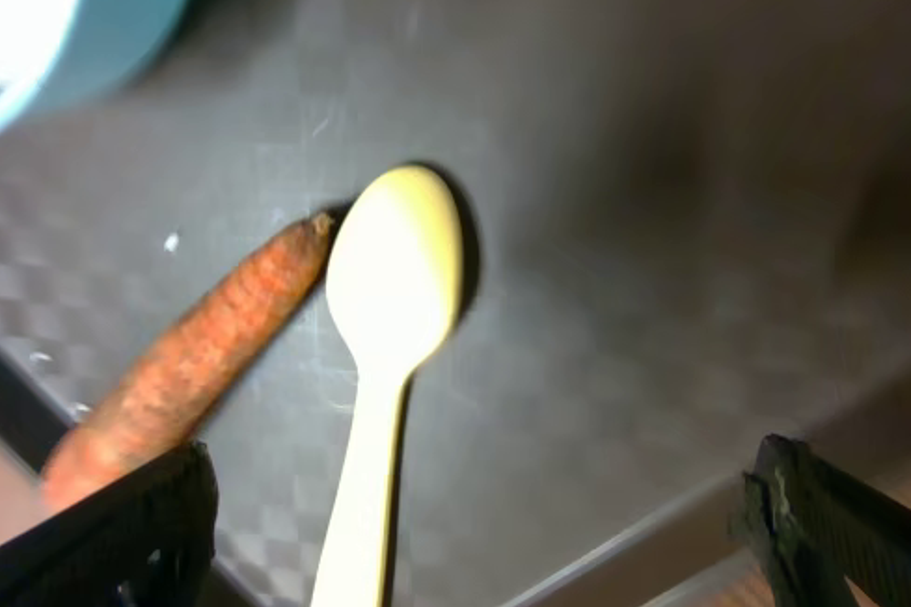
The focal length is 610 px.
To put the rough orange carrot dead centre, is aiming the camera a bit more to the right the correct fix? no
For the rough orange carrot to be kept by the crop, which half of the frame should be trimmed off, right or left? right
